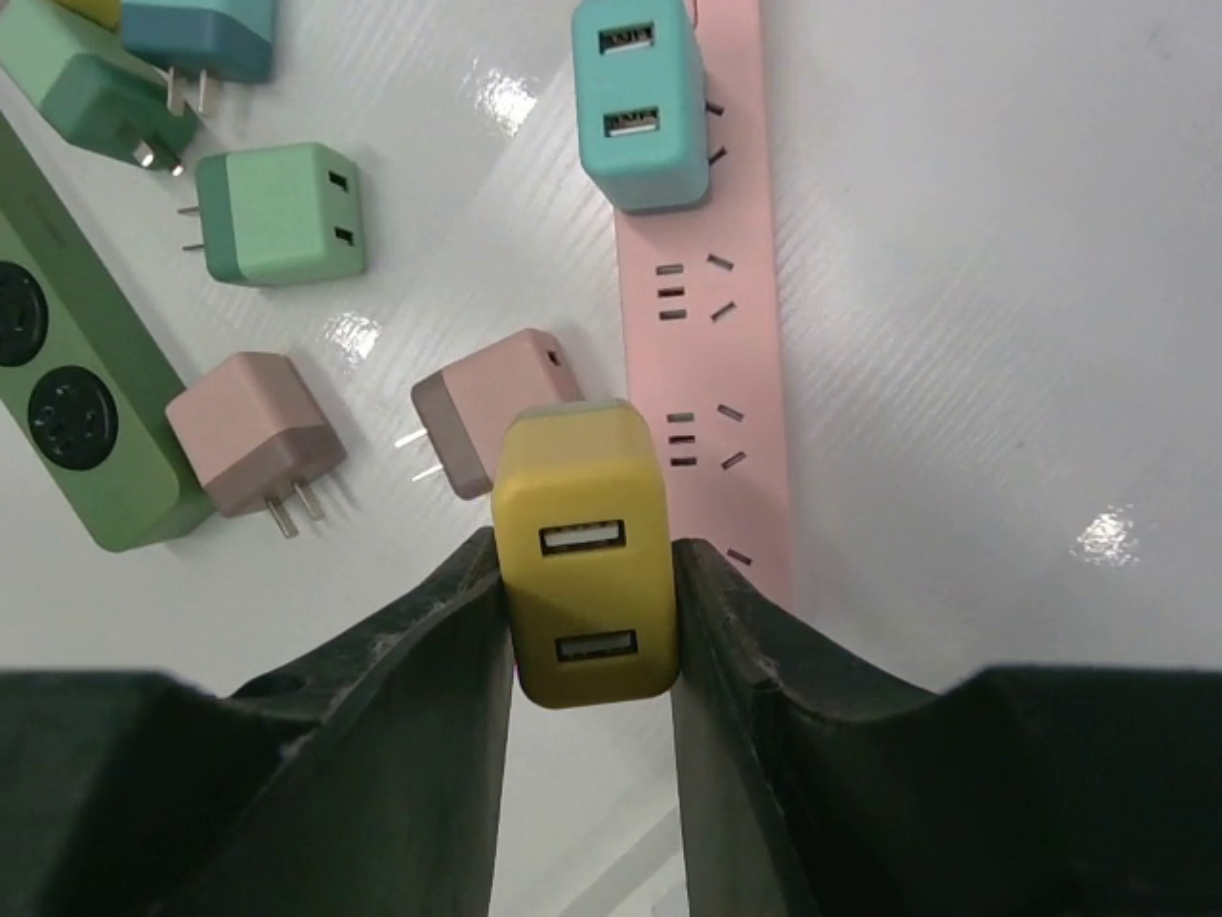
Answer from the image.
Toward the teal plug located at [640, 96], the pink power strip must move in the image in this vertical direction: up.
To get the yellow two-port USB plug located at [583, 547] to the position of the teal plug located at [640, 96], move it in camera terms 1.1 cm to the right, 9.2 cm up and 5.3 cm forward.
the depth move for the yellow two-port USB plug located at [583, 547] to reach the pink power strip, relative to the camera, is farther
